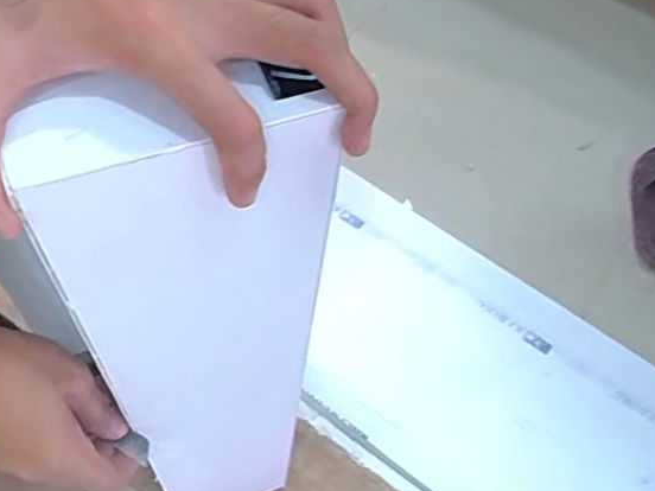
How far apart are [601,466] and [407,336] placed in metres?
0.293

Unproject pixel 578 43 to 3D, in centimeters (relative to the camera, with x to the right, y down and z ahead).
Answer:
(48.0, -38.6, 133.9)

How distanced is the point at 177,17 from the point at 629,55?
1.215 meters

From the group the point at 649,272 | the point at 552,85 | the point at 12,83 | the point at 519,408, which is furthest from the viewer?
the point at 552,85

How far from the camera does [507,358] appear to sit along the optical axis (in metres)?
0.942

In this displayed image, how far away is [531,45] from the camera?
1.410 metres

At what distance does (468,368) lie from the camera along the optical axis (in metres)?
0.937

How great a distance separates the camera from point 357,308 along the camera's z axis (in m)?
0.964

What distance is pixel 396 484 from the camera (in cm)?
83.0

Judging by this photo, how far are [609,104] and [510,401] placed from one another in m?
0.656

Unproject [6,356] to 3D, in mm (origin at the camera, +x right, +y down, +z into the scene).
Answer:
(-167, 58, 369)

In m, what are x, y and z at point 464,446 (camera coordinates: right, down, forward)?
(0.173, 0.253, 0.872)

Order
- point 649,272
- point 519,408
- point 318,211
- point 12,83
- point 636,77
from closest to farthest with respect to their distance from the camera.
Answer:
1. point 12,83
2. point 318,211
3. point 519,408
4. point 649,272
5. point 636,77

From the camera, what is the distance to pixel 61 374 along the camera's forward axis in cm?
39.0

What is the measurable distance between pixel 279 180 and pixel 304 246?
2.18 inches

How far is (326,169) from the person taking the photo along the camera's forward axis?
282 mm

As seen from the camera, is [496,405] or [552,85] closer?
[496,405]

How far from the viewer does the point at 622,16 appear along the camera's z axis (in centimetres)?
127.4

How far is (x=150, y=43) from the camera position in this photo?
0.229m

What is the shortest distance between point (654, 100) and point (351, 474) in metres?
0.866

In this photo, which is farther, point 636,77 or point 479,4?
point 479,4

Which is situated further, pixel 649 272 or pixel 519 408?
pixel 649 272

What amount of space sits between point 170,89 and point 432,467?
721mm
